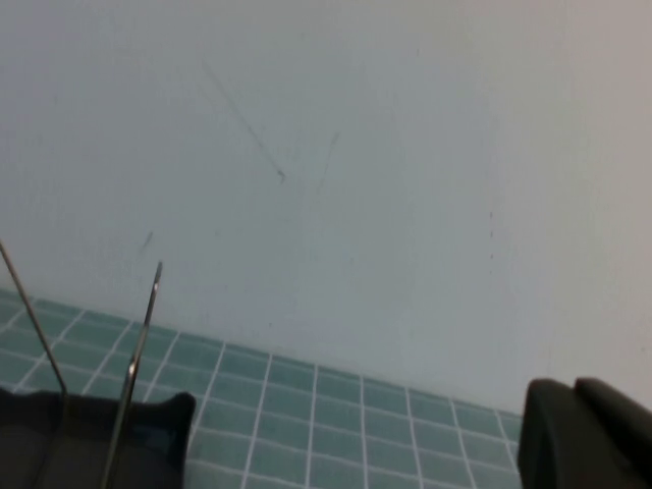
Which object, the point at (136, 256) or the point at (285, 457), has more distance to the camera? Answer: The point at (136, 256).
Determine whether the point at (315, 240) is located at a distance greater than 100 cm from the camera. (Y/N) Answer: N.
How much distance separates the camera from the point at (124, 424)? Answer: Around 47.8 cm.
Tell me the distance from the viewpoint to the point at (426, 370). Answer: Around 64.3 cm.
